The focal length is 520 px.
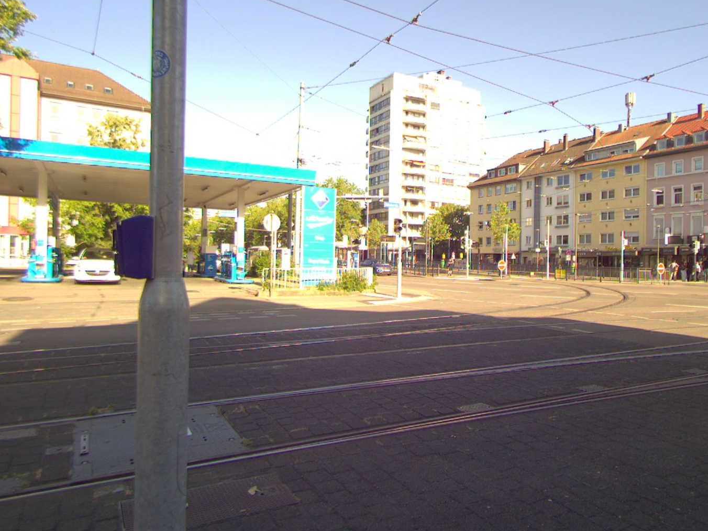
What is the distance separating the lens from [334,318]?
36.6 ft

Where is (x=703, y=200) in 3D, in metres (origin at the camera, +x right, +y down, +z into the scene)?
(38.77, -6.84, 54.57)

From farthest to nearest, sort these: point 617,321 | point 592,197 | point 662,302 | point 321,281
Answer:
1. point 592,197
2. point 321,281
3. point 662,302
4. point 617,321

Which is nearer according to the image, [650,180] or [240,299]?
[240,299]

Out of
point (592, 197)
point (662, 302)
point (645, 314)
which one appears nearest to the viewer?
point (645, 314)

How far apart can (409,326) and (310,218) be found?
10.7m

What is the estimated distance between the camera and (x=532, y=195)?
76910 millimetres

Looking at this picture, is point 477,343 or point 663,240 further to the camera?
point 663,240

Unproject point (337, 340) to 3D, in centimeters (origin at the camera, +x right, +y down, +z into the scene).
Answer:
(-25, 113, 822)

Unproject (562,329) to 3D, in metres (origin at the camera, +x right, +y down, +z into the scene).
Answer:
(3.96, 1.17, 9.58)

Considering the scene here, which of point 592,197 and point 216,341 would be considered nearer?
point 216,341

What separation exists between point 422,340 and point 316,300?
28.7 ft

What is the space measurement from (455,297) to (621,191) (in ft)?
185

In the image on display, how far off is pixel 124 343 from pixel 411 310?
715 centimetres

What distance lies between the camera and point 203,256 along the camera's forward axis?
3212cm

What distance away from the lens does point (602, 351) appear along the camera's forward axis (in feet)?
24.6

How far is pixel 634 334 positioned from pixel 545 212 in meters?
70.7

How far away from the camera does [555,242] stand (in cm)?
7306

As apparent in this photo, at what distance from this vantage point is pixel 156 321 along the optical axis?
11203 millimetres

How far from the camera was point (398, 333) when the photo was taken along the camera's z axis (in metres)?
8.99

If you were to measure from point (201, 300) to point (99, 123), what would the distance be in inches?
1991

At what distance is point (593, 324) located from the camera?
33.8 feet

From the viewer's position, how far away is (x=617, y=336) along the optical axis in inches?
348
